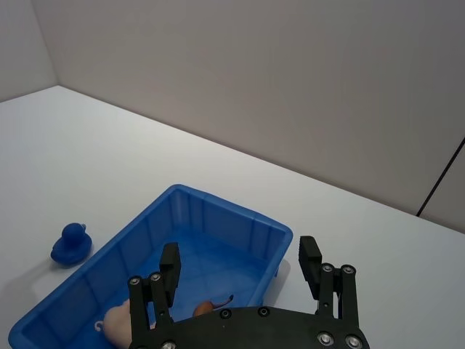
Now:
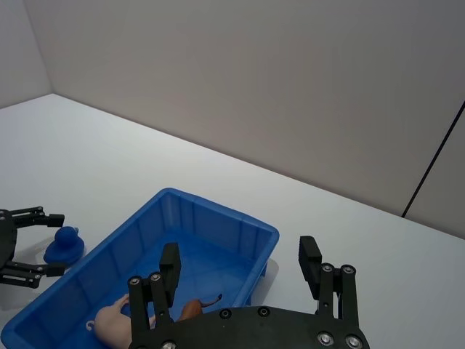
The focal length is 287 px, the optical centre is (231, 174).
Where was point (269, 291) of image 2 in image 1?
[280, 291]
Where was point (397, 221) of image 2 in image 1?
[410, 220]
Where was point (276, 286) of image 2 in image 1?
[288, 286]
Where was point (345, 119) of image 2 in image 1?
[360, 115]
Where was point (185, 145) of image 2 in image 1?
[193, 139]
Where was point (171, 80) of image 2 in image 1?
[179, 73]
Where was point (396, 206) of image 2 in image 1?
[411, 204]
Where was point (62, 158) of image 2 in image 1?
[68, 152]
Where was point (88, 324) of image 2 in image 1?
[97, 325]
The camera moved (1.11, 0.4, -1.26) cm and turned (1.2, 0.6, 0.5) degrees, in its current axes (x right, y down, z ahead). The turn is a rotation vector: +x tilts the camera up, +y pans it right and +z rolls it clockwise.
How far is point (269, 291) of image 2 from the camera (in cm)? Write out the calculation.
Same point in image 1: (280, 291)
Lens distortion: small
Without the rotation = (280, 291) rotated by (-1.2, -0.6, -0.5) degrees = (278, 297)
Disparity in x = 278 - 269 = 9 px, too small to triangulate
Depth ~ 36.8 cm
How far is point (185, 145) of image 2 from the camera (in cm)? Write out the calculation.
Same point in image 1: (193, 139)
Lens distortion: small
Without the rotation = (193, 139) rotated by (-1.2, -0.6, -0.5) degrees = (190, 145)
Disparity in x = 190 - 185 = 5 px, too small to triangulate
Depth ~ 64.5 cm
